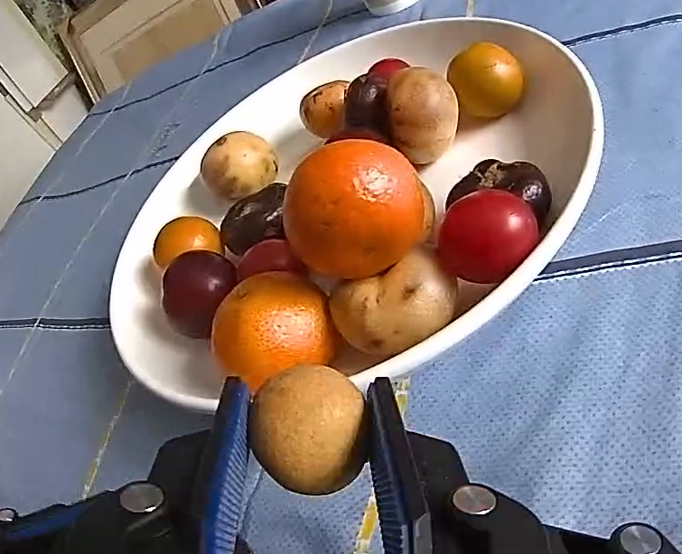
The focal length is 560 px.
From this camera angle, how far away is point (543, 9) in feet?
1.07

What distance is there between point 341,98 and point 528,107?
0.10m

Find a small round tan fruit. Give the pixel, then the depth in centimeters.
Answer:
[308,429], 11.2 centimeters

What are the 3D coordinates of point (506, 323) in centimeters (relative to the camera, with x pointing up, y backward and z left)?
(-1.8, -20.1, -6.2)

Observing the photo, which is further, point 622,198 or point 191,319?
point 191,319

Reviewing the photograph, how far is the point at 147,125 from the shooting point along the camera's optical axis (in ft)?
1.79

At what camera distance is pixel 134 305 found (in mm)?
273

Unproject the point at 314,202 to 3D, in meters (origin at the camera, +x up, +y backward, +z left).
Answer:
(0.022, -0.168, 0.008)

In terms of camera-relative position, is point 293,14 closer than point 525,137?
No

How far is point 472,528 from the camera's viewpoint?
0.07 m

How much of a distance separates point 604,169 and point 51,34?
1.74 metres

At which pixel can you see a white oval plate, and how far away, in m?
(577, 108), 0.210 m

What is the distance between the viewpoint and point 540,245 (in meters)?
0.17

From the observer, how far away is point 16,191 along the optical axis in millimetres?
1374

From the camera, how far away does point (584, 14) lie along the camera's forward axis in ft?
0.99

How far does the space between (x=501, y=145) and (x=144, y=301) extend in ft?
0.65

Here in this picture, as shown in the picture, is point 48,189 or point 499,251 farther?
point 48,189

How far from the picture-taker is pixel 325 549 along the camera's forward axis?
17.5cm
